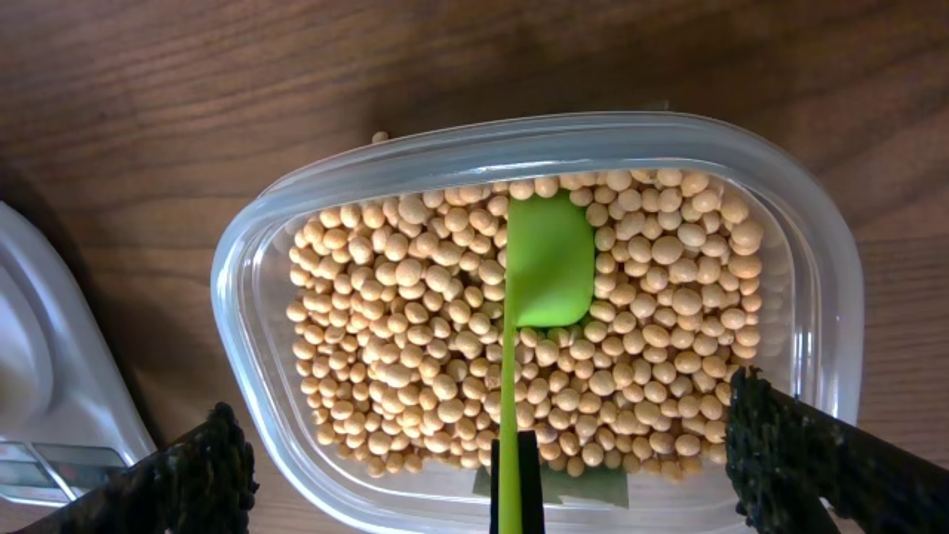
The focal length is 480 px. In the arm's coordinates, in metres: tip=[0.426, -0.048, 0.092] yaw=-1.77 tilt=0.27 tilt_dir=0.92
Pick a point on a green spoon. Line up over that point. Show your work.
Green spoon: at (549, 294)
Where the gripper would land: (512, 331)
Gap right in the image ≈ 0.010 m
Gap up in the image ≈ 0.014 m
Image right, in the arm's axes = (cos(yaw), sin(yaw)) = (cos(-1.77), sin(-1.77)) = (-0.198, -0.980)
Image up, in the arm's axes = (-sin(yaw), cos(yaw)) = (0.980, -0.198)
Move = gap right × image right + gap up × image up = 0.010 × (-0.198, -0.980) + 0.014 × (0.980, -0.198) = (0.012, -0.013) m
New position = tip + move = (0.426, -0.048) + (0.012, -0.013) = (0.438, -0.061) m
Distance to move = √(0.012² + (-0.013)²) = 0.018 m
Lined up before moving (within 0.02 m)? 0.018 < 0.02, so yes
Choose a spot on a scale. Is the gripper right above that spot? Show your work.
Scale: at (74, 435)
Where the gripper would land: (512, 331)
Gap right in the image ≈ -0.253 m
Gap up in the image ≈ -0.113 m
Image right, in the arm's axes = (cos(yaw), sin(yaw)) = (cos(-1.77), sin(-1.77)) = (-0.198, -0.980)
Image up, in the arm's axes = (-sin(yaw), cos(yaw)) = (0.980, -0.198)
Move = gap right × image right + gap up × image up = -0.253 × (-0.198, -0.980) + (-0.113) × (0.980, -0.198) = (-0.061, 0.270) m
New position = tip + move = (0.426, -0.048) + (-0.061, 0.270) = (0.365, 0.222) m
Distance to move = √((-0.061)² + 0.270²) = 0.277 m
Lined up (within 0.02 m)? 0.277 ≥ 0.02, so no
